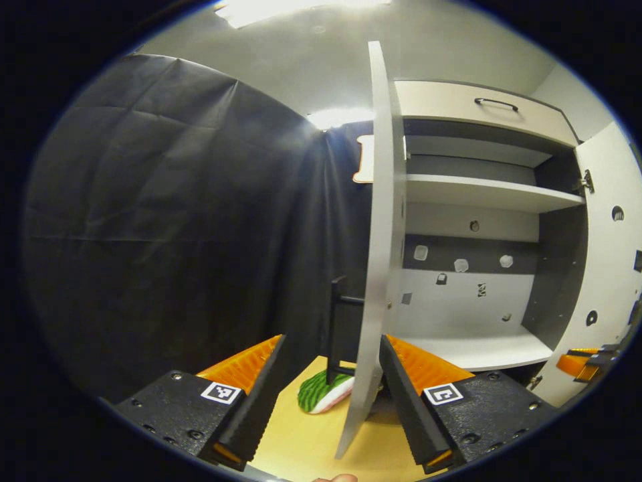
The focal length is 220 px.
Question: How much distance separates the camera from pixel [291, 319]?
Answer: It's about 0.885 m away.

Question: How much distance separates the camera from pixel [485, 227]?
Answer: It's about 0.459 m away.

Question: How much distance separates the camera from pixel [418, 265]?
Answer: It's about 0.543 m away.

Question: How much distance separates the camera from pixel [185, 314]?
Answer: It's about 0.582 m away.

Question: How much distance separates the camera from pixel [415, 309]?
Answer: It's about 0.530 m away.

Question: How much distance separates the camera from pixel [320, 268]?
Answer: It's about 1.015 m away.

